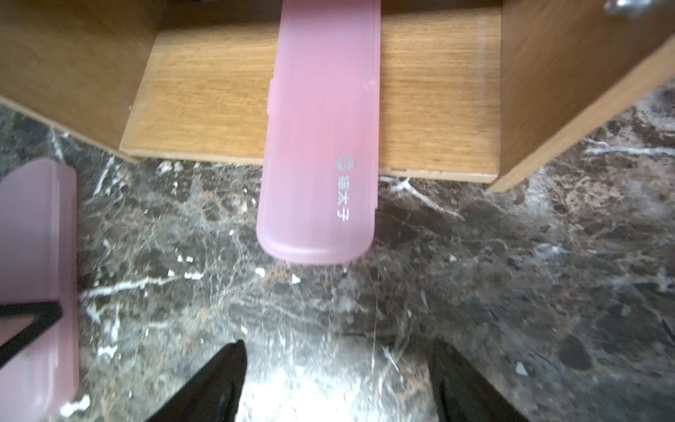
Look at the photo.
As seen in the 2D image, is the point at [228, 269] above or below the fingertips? above
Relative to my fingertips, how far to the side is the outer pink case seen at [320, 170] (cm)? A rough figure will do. 1 cm left
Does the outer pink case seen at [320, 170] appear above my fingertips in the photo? yes
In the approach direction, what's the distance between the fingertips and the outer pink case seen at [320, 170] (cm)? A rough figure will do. 9 cm
